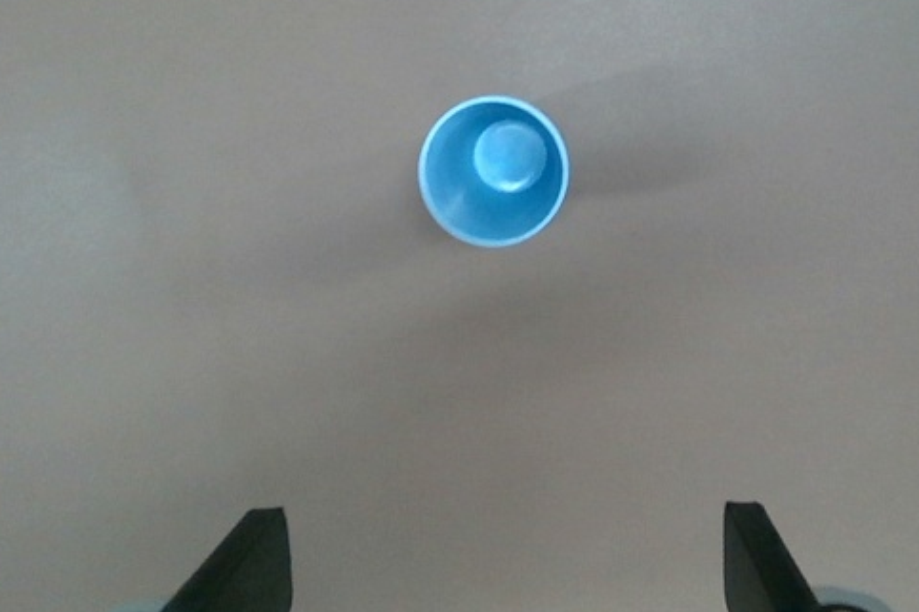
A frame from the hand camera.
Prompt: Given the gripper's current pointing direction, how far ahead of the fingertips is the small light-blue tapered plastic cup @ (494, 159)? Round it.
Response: Around 33 centimetres forward.

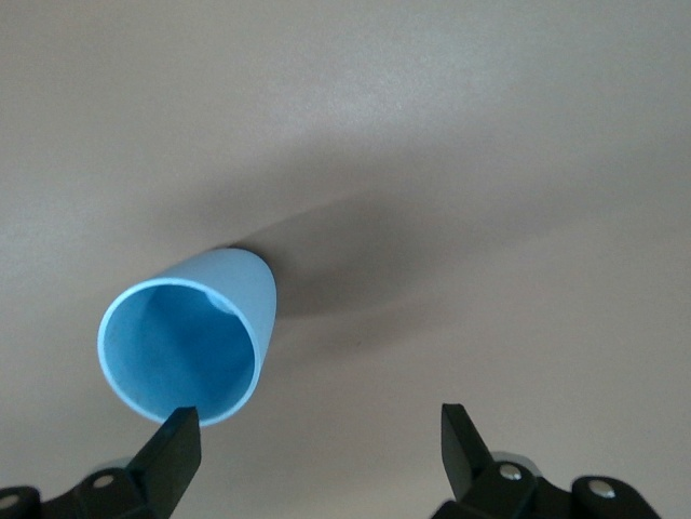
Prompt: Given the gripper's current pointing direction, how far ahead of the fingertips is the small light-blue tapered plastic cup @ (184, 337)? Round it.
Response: Around 11 centimetres forward.

